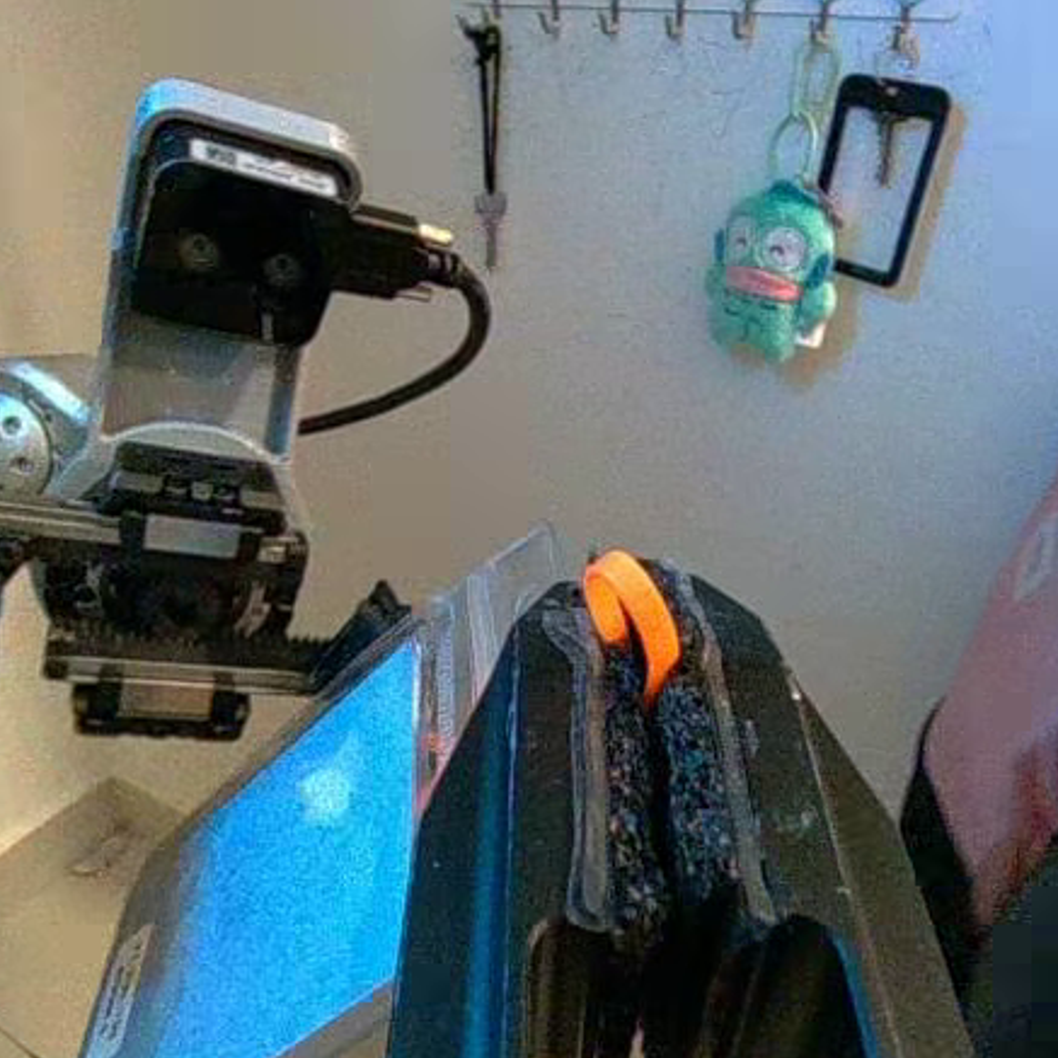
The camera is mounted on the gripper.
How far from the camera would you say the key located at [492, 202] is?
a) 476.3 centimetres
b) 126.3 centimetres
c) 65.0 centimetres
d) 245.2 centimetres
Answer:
c
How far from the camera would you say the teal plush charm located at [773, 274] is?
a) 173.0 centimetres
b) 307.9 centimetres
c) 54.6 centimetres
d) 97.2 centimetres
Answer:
c
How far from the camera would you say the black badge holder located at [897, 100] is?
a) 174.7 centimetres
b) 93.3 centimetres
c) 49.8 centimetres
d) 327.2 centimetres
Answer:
c
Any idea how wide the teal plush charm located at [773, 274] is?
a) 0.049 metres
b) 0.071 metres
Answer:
b
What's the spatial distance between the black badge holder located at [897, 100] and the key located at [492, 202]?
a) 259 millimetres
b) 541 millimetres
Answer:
a
